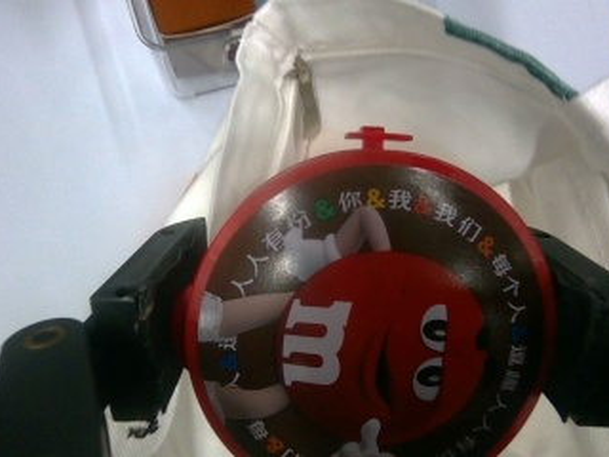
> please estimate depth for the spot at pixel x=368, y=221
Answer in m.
Close to 0.071 m.
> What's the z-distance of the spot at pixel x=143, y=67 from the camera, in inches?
That's 9.8 in.
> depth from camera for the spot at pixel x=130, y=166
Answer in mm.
Roughly 248 mm.
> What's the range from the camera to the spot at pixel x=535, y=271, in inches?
Around 2.9 in.
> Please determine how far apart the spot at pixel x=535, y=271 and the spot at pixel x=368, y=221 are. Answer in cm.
About 3.1 cm apart.
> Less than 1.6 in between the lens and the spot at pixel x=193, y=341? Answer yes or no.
No.
